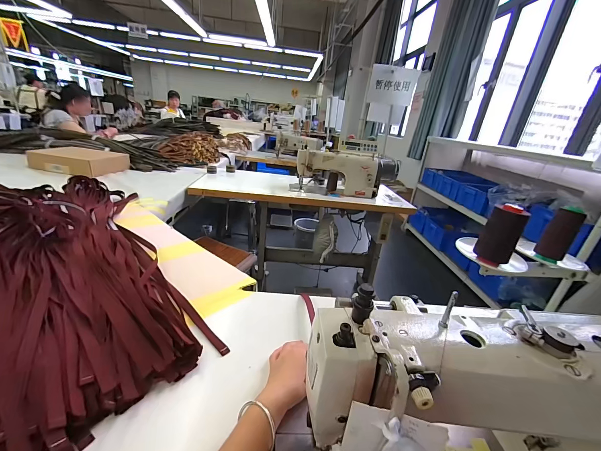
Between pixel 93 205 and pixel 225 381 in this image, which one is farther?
pixel 93 205

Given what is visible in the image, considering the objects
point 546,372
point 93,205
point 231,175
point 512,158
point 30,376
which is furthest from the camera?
point 512,158

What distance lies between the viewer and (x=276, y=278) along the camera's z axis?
1.864 metres

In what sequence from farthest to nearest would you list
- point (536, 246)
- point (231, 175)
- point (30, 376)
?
point (231, 175), point (536, 246), point (30, 376)

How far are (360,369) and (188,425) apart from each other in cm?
28.3

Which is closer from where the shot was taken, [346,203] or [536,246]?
[536,246]

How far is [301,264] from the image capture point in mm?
1821

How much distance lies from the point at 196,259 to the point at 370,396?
24.56 inches

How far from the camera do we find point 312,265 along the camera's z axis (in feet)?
5.922

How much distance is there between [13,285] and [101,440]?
35.6cm

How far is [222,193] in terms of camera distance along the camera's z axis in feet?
4.801

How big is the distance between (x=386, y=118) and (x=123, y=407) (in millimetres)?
1768

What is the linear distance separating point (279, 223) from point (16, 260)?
228.9 cm

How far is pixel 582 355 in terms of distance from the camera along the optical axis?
9.97 inches

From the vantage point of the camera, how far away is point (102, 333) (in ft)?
1.422

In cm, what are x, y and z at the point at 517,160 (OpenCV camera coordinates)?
(166.7, -49.9, 203.3)

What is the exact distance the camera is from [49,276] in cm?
53.0

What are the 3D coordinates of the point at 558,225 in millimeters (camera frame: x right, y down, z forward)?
(506, 0, 519)

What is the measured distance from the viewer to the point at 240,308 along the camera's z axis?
562mm

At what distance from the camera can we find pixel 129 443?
0.330 meters

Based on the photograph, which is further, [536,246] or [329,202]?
[329,202]

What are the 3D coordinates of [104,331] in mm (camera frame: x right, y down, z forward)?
(-324, 175, 437)

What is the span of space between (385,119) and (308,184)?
0.653m
